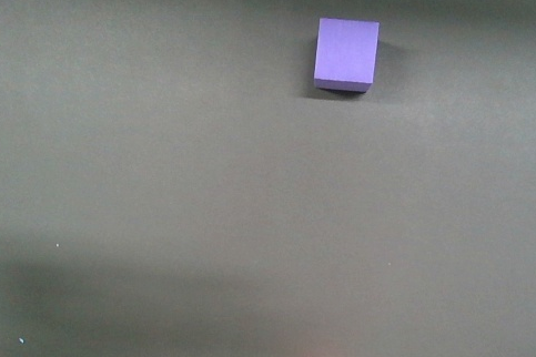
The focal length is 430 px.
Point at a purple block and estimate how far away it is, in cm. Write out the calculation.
Location: (346, 44)
Edges: (316, 51), (376, 57)
Apparent span = √((376 − 316)² + (57 − 51)²) = 60 px
True span ≈ 6.1 cm
Distance from the camera = focal length × true span / apparent span = 430 × 6.1 / 60 = 43.7 cm
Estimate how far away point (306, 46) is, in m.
0.489
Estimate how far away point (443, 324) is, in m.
0.540
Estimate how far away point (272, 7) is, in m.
0.483
